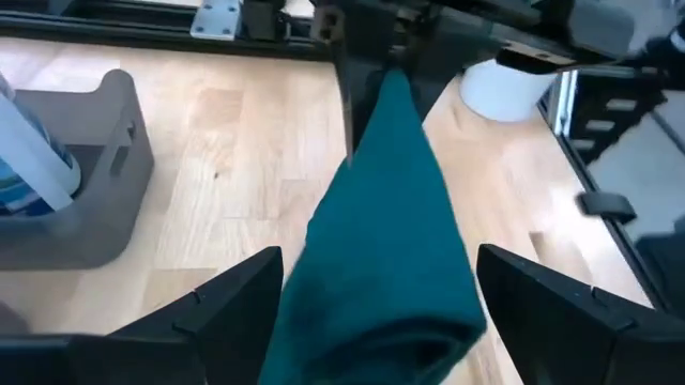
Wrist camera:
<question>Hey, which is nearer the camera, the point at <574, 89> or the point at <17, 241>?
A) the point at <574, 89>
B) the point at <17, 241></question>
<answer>B) the point at <17, 241></answer>
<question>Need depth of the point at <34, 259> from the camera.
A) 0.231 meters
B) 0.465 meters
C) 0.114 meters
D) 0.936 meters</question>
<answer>A) 0.231 meters</answer>
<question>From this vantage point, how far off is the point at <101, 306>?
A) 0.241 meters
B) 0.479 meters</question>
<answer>A) 0.241 meters</answer>
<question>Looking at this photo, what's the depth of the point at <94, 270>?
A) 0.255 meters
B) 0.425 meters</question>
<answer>A) 0.255 meters</answer>
